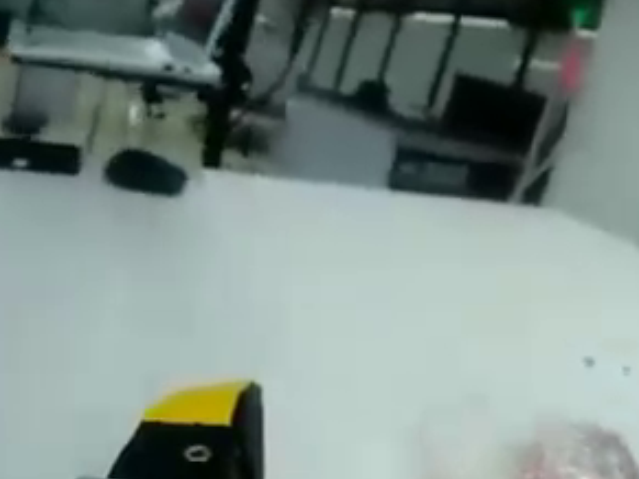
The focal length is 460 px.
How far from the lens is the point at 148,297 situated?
1.013ft

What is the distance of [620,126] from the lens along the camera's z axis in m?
2.255

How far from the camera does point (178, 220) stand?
441 mm

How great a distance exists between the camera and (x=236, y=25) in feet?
2.135

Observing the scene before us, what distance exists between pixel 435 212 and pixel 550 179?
236.4cm

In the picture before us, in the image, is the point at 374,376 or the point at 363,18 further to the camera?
the point at 363,18

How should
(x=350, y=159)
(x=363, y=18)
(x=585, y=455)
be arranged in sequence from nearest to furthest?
(x=585, y=455) → (x=350, y=159) → (x=363, y=18)

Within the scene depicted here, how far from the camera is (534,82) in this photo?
3.149m

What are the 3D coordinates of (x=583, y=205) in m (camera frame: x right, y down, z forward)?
(1.588, -0.189, 2.494)

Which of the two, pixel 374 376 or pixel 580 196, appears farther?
pixel 580 196

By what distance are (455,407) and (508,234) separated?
1.623 ft

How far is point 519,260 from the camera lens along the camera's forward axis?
57.0 cm

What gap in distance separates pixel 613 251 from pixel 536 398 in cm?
60.2

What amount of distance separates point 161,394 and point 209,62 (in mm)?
402

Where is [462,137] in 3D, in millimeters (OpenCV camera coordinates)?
(793, -575, 2478)

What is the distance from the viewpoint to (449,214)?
2.387 feet

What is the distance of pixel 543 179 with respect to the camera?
8.869 ft
